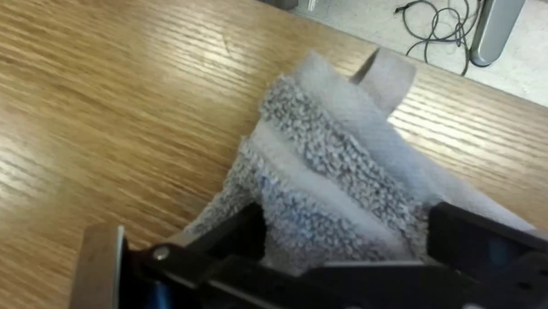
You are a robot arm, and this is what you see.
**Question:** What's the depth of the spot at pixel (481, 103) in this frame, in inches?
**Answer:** 6.1 inches

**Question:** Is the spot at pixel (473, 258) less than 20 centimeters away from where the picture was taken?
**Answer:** Yes

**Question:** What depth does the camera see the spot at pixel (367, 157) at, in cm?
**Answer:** 12.9 centimeters

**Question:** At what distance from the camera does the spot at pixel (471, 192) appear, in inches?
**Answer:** 5.3 inches

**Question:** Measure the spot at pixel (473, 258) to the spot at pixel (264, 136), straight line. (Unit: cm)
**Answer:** 8.5 centimeters

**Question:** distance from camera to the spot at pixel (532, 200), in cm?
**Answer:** 15.1 centimeters

